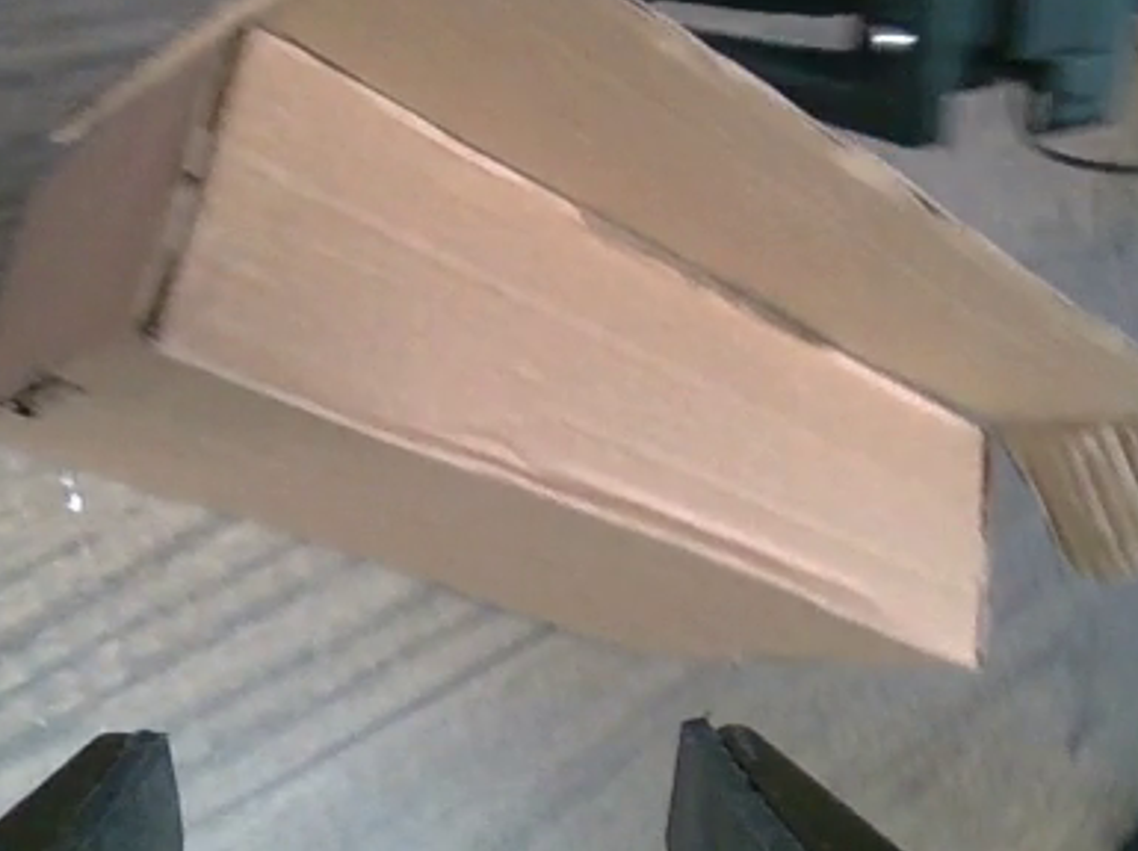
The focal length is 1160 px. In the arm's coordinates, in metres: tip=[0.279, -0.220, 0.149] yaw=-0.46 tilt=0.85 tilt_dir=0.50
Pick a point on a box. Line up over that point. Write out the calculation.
Box: pixel (444, 276)
Going straight down, the gripper lands at: (3, 718)
Error right in the image: about 0.038 m
Error up in the image: about 0.066 m
Image right, in the arm's axes = (cos(yaw), sin(yaw)) = (cos(-0.46), sin(-0.46)) = (0.896, -0.444)
Image up, in the arm's axes = (-sin(yaw), cos(yaw)) = (0.444, 0.896)
Move = error right * image right + error up * image up = 0.038 * (0.896, -0.444) + 0.066 * (0.444, 0.896) = (0.063, 0.042) m
Target = tip + move = (0.279, -0.220) + (0.063, 0.042) = (0.342, -0.178) m
Length of the move = sqrt(0.063^2 + 0.042^2) = 0.076 m
Lined up to begin with (within 0.02 m)? 0.076 >= 0.02, so no
